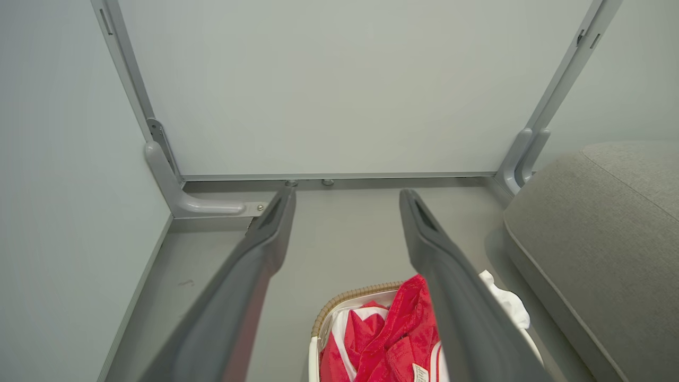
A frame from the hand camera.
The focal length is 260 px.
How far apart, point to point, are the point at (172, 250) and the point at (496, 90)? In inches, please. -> 34.7
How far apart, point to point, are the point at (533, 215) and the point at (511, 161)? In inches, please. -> 13.1
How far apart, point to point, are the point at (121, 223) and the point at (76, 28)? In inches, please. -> 10.8
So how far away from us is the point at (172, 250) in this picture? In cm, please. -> 58.4
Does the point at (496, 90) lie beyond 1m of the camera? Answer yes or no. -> no
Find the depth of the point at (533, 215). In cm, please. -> 51.8
